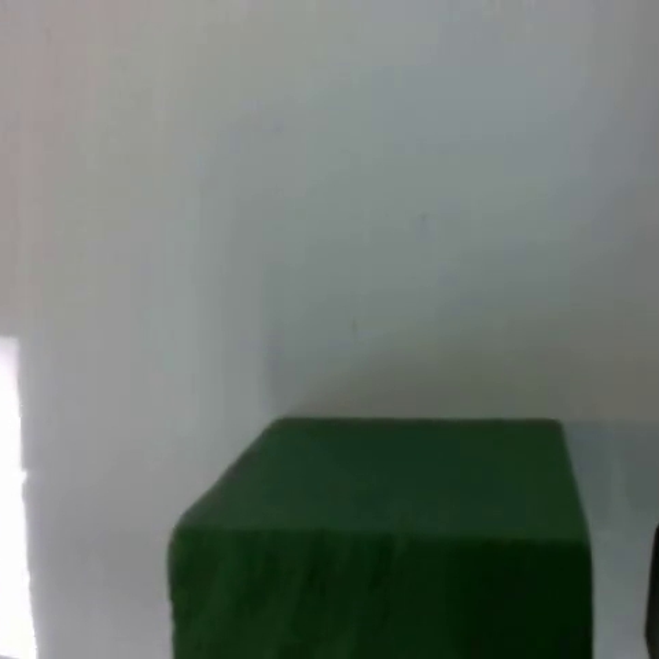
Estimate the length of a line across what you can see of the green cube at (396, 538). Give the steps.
Physical size ≈ 4.8 cm
Edge pixels: (170, 538), (588, 538)
Size in the image = 588 - 170 = 418 px
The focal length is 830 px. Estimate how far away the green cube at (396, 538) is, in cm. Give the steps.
Distance = focal length · physical size / size in the image = 830 · 4.8 / 418 = 9.5 cm
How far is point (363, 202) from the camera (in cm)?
13.9
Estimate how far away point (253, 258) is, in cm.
14.3
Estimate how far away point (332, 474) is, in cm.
11.3
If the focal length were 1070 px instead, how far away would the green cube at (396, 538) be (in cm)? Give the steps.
Distance = focal length · physical size / size in the image = 1070 · 4.8 / 418 = 12.3 cm
